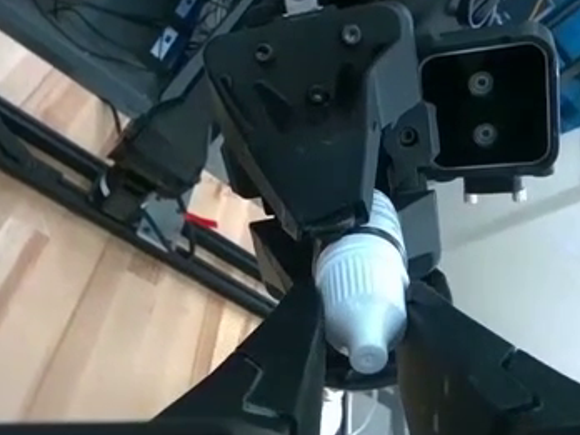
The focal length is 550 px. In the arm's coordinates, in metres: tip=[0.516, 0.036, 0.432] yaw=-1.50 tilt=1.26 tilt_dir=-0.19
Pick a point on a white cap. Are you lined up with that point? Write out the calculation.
White cap: pixel (362, 292)
Going straight down, the gripper lands: below the picture
Error right in the picture ≈ -0.008 m
Error up in the picture ≈ -0.004 m
Picture right, in the arm's axes = (cos(yaw), sin(yaw)) = (cos(-1.50), sin(-1.50)) = (0.071, -0.997)
Picture up, in the arm's axes = (-sin(yaw), cos(yaw)) = (0.997, 0.071)
Move = error right × picture right + error up × picture up = -0.008 × (0.071, -0.997) + (-0.004) × (0.997, 0.071) = (-0.005, 0.008) m
Target = tip + move = (0.516, 0.036) + (-0.005, 0.008) = (0.511, 0.044) m
Length of the move = √((-0.005)² + 0.008²) = 0.009 m
Lined up (within 0.02 m)? 0.009 < 0.02, so yes
